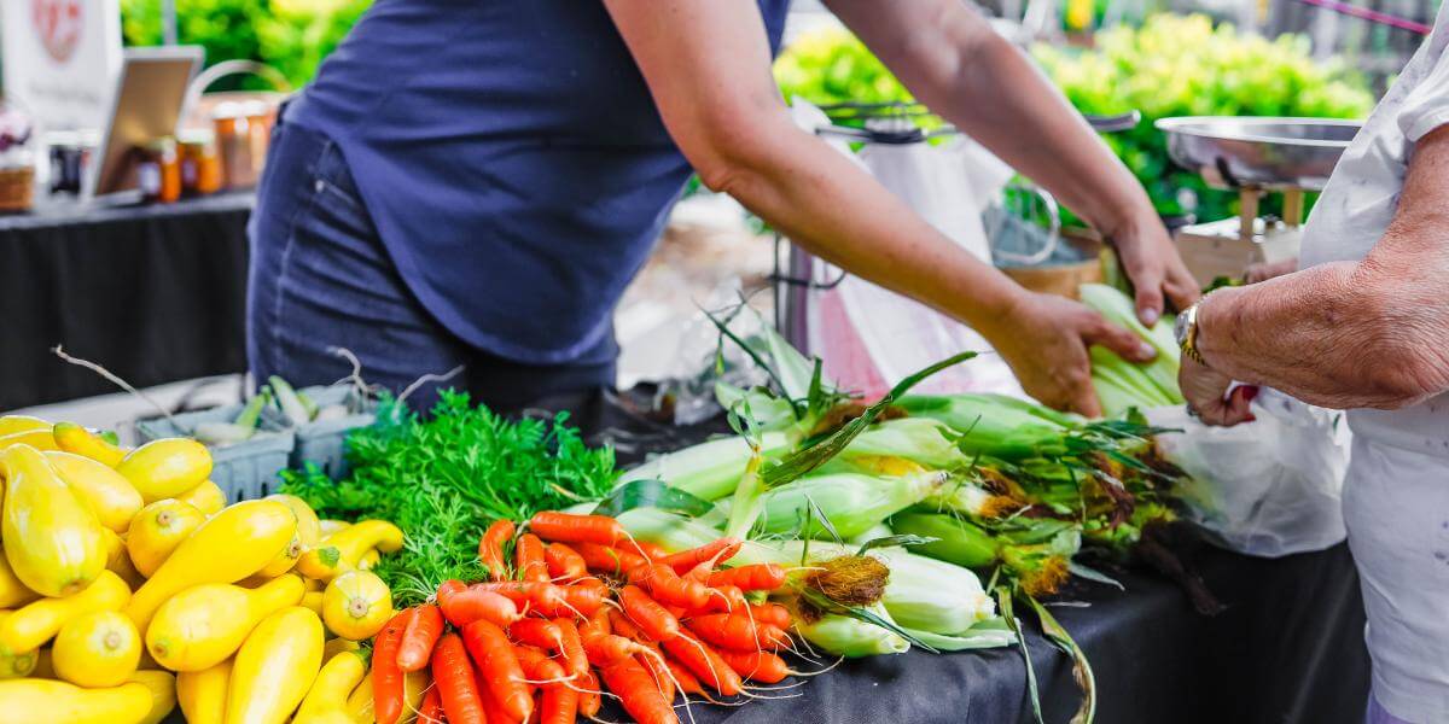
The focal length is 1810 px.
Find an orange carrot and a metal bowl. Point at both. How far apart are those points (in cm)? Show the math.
Orange carrot: pixel (738, 631), depth ≈ 158.5 cm
Metal bowl: pixel (1258, 150), depth ≈ 226.8 cm
Gap across the image ≈ 82.6 cm
Depth gap = 226.8 - 158.5 = 68.3 cm
Distance = sqrt(gap across the image^2 + depth gap^2) = sqrt(82.6^2 + 68.3^2) = 107.2 cm
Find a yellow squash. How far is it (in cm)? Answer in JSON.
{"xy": [217, 553], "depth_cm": 148.5}
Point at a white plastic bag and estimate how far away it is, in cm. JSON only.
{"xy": [890, 316], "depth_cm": 246.0}
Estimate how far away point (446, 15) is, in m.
2.108
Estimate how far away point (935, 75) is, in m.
2.343
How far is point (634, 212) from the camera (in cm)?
224.3
